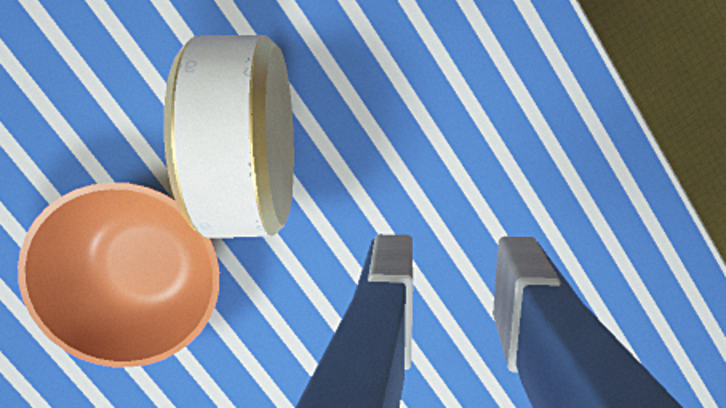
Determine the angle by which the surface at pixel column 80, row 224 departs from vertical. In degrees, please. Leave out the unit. 40
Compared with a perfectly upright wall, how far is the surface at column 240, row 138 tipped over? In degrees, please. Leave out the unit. 88
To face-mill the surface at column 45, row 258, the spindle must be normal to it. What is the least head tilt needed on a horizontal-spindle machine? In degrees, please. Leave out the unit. 28
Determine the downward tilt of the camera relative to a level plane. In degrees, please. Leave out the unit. 79
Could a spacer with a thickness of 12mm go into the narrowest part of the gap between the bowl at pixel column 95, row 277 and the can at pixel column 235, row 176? No.
